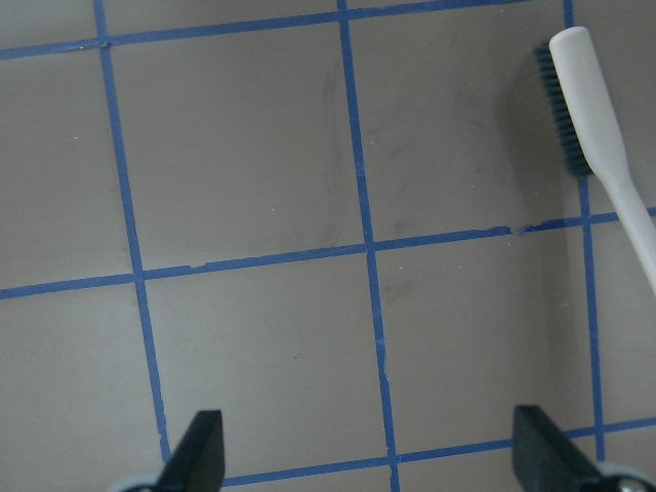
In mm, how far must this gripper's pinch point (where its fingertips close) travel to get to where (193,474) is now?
64

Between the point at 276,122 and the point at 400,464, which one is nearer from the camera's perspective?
the point at 276,122

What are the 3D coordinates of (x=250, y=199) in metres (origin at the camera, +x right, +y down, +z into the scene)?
(-0.088, -0.046, 0.496)

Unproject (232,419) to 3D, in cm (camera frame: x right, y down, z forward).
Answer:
(-11.1, 19.3, 51.7)

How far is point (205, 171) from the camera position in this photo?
49.1cm

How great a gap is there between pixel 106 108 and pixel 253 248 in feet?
0.674

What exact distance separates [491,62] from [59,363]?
0.556m

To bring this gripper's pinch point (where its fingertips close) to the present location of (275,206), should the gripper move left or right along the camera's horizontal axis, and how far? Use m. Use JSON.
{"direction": "left", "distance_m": 0.073}

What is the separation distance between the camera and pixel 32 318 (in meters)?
0.496

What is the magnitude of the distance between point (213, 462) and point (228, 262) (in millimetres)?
378

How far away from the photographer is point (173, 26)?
0.477m

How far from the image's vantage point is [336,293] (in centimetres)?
51.1

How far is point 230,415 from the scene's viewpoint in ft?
1.696

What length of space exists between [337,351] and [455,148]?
0.827ft

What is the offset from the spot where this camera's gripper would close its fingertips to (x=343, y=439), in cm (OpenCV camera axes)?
(0.0, 15.8, 36.6)

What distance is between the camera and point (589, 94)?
45.0 centimetres

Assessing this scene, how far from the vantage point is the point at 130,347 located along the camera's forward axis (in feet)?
1.654

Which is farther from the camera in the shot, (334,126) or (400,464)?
(400,464)

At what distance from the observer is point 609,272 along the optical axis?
1.718 ft

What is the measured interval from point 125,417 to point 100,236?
19.8 centimetres

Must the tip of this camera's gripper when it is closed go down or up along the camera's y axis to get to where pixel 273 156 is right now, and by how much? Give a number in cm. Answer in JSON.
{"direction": "up", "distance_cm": 15.0}

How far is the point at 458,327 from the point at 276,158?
0.269m

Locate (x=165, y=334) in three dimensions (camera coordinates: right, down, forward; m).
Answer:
(-0.180, 0.098, 0.505)

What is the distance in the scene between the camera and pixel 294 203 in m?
0.499
